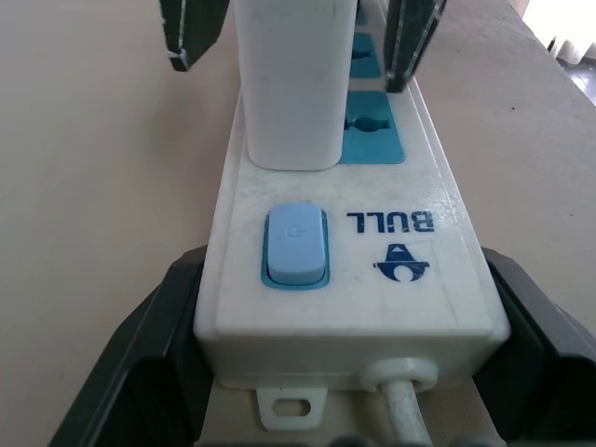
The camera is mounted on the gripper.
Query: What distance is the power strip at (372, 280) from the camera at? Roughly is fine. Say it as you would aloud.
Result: seven centimetres
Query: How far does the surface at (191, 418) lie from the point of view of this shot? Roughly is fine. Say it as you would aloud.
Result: six centimetres
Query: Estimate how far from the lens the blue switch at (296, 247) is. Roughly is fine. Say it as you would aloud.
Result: seven centimetres
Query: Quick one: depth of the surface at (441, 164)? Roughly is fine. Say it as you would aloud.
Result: nine centimetres
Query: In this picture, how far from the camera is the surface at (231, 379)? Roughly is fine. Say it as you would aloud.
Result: eight centimetres
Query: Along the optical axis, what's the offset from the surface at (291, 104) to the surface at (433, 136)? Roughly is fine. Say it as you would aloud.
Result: two centimetres
